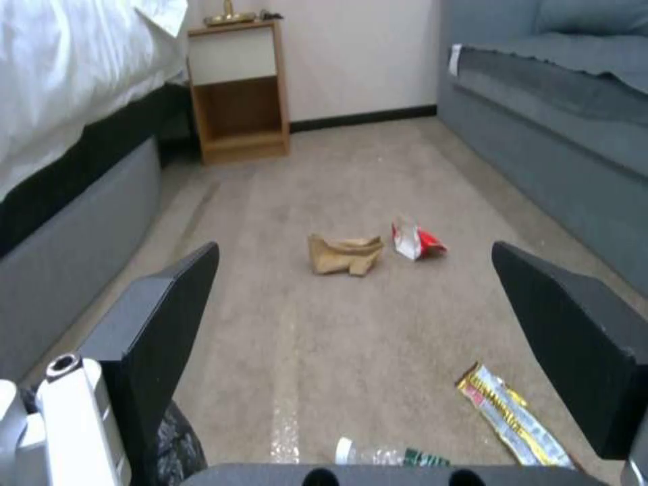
Compute the depth of the spot at pixel (255, 332) in camera coordinates. (Unit: mm) Digits only.
687
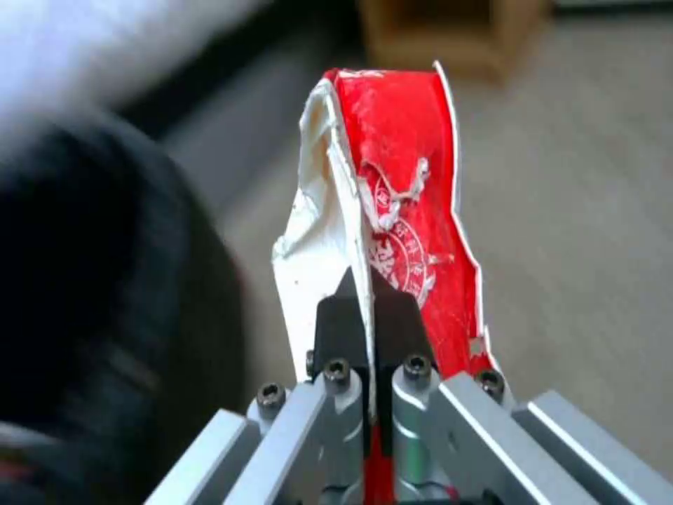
Compute the depth of the spot at pixel (130, 21) in camera coordinates. (Unit: mm) Digits only.
589
